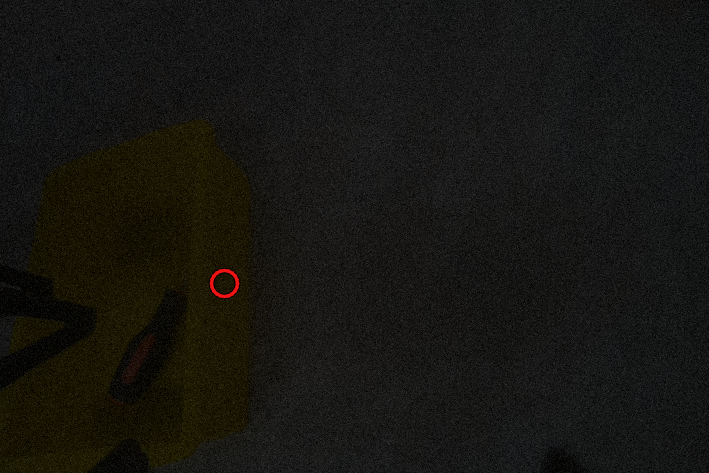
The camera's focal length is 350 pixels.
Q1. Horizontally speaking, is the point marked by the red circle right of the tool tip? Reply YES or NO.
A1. NO.

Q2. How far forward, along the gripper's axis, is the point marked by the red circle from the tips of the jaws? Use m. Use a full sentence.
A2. To be level with the point marked by the red circle, the gripper must still advance 0.17 m.

